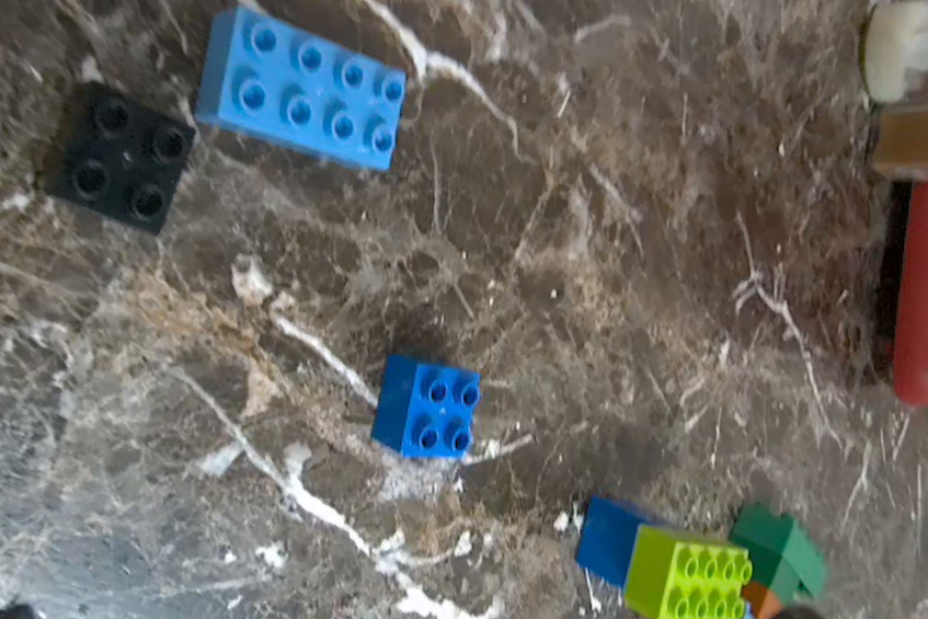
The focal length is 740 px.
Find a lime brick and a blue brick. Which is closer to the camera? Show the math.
Lime brick: pixel (691, 572), depth ≈ 31.3 cm
Blue brick: pixel (289, 88), depth ≈ 22.7 cm
Compare the depths: 22.7 < 31.3
Answer: blue brick
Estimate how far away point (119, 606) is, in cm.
23.0
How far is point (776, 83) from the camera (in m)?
0.437
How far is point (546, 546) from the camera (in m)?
0.347
